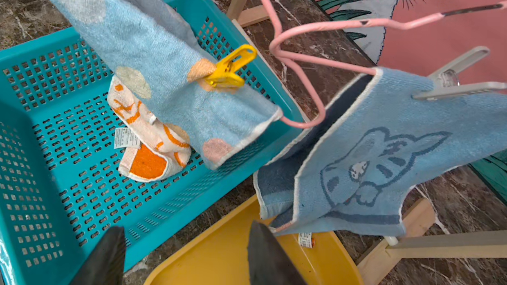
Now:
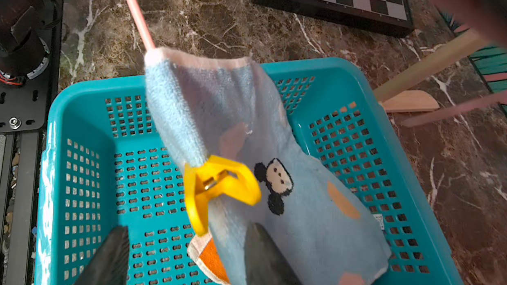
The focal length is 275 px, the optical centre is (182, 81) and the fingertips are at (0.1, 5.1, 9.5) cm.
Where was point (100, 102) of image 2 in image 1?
[1, 74]
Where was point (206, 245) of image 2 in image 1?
[134, 159]
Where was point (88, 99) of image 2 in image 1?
out of view
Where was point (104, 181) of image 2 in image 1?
[28, 148]
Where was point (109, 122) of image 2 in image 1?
[16, 95]
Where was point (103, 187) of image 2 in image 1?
[28, 153]
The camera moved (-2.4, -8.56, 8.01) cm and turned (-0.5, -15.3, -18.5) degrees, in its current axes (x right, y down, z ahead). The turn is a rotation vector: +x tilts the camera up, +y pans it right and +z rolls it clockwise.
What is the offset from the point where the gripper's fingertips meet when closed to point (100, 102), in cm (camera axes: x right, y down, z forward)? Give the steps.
Match in image 1: (1, 74)
Lens distortion: small
Without the rotation = (1, 74) rotated by (0.5, 15.3, 18.5) degrees = (101, 33)
Parallax in y = 33 − 102 = -69 px
Pixels from centre = 33 − 81 = -48 px
Depth = (focal length × move down − pixels from centre × move ahead) ÷ parallax = (275 × (-8.56) − (-48) × 8.01) ÷ (-69) = (-2354 − (-384.48)) ÷ (-69) = -1969.52 ÷ (-69) = 28.5 cm
Right of the camera ≈ -8.5 cm
Down from the camera ≈ 2.0 cm
Offset = (right, down, depth) − fingertips = (-8.5, 2.0, 28.5) − (0.1, 5.1, 9.5) = (-8.6, -3.1, 19.0) cm
If I closed now, would that point be between the fingertips? no
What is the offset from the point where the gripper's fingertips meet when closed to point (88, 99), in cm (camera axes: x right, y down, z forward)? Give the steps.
Match in image 1: out of view, so can't triangulate
Depth ≈ 28.1 cm
Right of the camera ≈ -9.7 cm
Down from the camera ≈ 1.7 cm
Offset = (right, down, depth) − fingertips = (-9.7, 1.7, 28.1) − (0.1, 5.1, 9.5) = (-9.8, -3.4, 18.6) cm
If I closed now, would that point be between the fingertips? no
